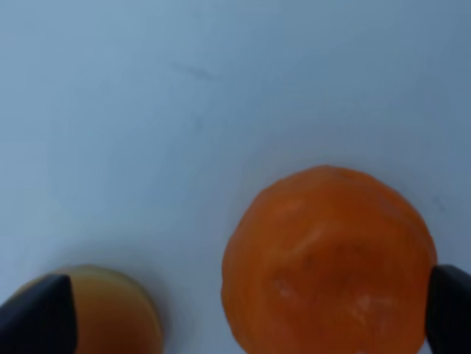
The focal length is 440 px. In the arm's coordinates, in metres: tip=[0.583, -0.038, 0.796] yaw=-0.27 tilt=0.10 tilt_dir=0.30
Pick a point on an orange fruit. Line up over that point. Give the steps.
Orange fruit: pixel (330, 258)
Where the gripper would land: (242, 249)
Error right in the image ≈ 0.024 m
Error up in the image ≈ 0.004 m
Image right, in the arm's axes = (cos(yaw), sin(yaw)) = (cos(-0.27), sin(-0.27)) = (0.964, -0.267)
Image up, in the arm's axes = (-sin(yaw), cos(yaw)) = (0.267, 0.964)
Move = error right × image right + error up × image up = 0.024 × (0.964, -0.267) + 0.004 × (0.267, 0.964) = (0.024, -0.003) m
New position = tip + move = (0.583, -0.038) + (0.024, -0.003) = (0.607, -0.041) m
Distance to move = √(0.024² + (-0.003)²) = 0.024 m
Lined up before moving (within 0.02 m)? 0.024 ≥ 0.02, so no
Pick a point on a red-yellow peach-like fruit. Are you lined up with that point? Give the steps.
Red-yellow peach-like fruit: pixel (104, 310)
Where the gripper would land: (242, 249)
Error right in the image ≈ -0.048 m
Error up in the image ≈ -0.028 m
Image right, in the arm's axes = (cos(yaw), sin(yaw)) = (cos(-0.27), sin(-0.27)) = (0.964, -0.267)
Image up, in the arm's axes = (-sin(yaw), cos(yaw)) = (0.267, 0.964)
Move = error right × image right + error up × image up = -0.048 × (0.964, -0.267) + (-0.028) × (0.267, 0.964) = (-0.054, -0.014) m
New position = tip + move = (0.583, -0.038) + (-0.054, -0.014) = (0.529, -0.052) m
Distance to move = √((-0.054)² + (-0.014)²) = 0.056 m
Lined up (within 0.02 m)? 0.056 ≥ 0.02, so no
